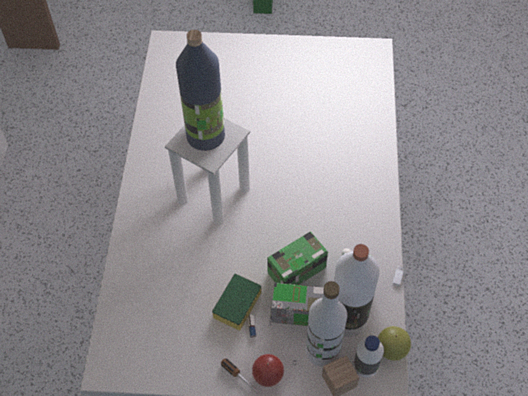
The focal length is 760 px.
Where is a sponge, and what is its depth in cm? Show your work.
Position in the image: (237, 301)
Endpoints: (224, 323), (249, 279)
Size in pixels = sqrt((249 - 224)^2 + (323 - 279)^2) = 51 px
Actual size: about 11.5 cm
Depth = focal length * actual size / size in pixels = 760 * 11.5 / 51 = 171.4 cm
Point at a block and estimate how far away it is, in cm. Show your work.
Position in the image: (340, 376)
Endpoints: (333, 361), (347, 391)
Size in pixels = sqrt((347 - 333)^2 + (391 - 361)^2) = 33 px
Actual size: about 6.9 cm
Depth = focal length * actual size / size in pixels = 760 * 6.9 / 33 = 158.9 cm
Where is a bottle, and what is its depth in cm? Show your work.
Position in the image: (368, 356)
Endpoints: (356, 352), (380, 359)
Size in pixels = sqrt((380 - 356)^2 + (359 - 352)^2) = 25 px
Actual size: about 5.2 cm
Depth = focal length * actual size / size in pixels = 760 * 5.2 / 25 = 158.1 cm
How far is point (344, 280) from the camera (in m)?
1.51
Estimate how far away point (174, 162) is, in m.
1.75
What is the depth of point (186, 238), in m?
1.84
